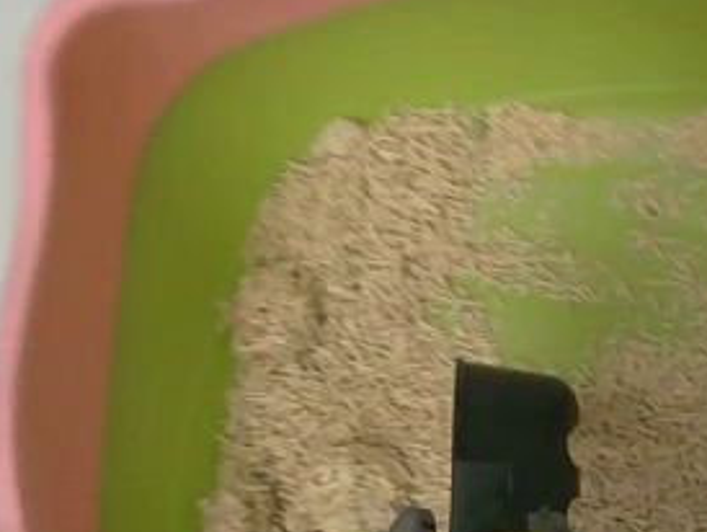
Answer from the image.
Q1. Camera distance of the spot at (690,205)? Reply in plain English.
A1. Roughly 359 mm from the viewpoint.

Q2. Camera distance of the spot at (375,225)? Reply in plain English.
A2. Roughly 399 mm from the viewpoint.

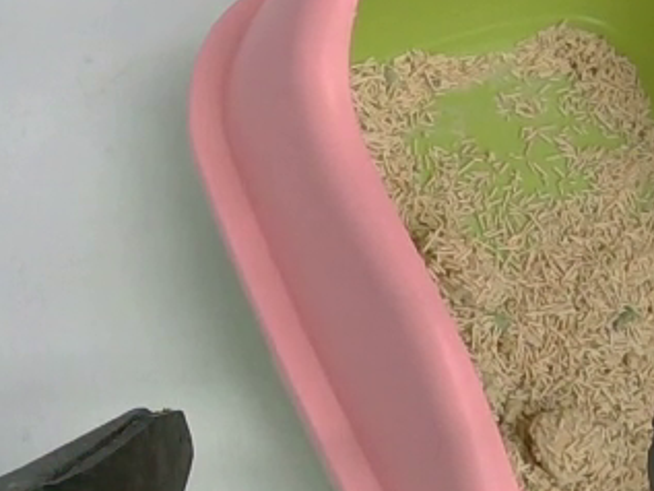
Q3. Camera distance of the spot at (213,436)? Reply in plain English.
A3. Roughly 338 mm from the viewpoint.

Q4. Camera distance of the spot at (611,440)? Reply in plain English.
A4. Roughly 352 mm from the viewpoint.

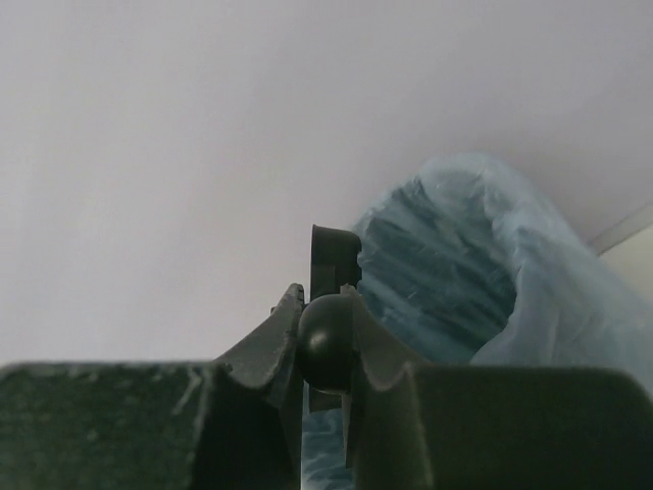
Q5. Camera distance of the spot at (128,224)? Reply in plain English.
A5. Roughly 467 mm from the viewpoint.

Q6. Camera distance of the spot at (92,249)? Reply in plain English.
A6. Roughly 498 mm from the viewpoint.

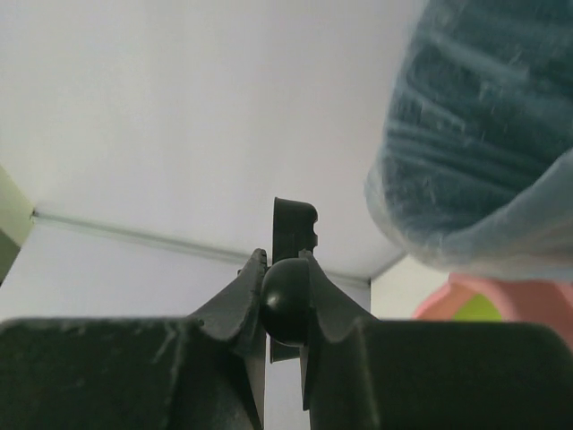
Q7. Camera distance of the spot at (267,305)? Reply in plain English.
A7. Roughly 100 mm from the viewpoint.

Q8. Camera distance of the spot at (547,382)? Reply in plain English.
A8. Roughly 31 mm from the viewpoint.

